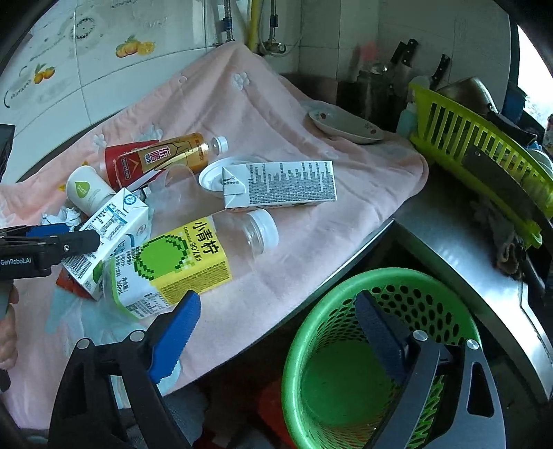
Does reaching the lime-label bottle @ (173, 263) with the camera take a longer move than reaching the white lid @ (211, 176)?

no

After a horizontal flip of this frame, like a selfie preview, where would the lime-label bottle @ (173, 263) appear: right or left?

right

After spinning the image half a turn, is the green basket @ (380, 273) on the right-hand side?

no

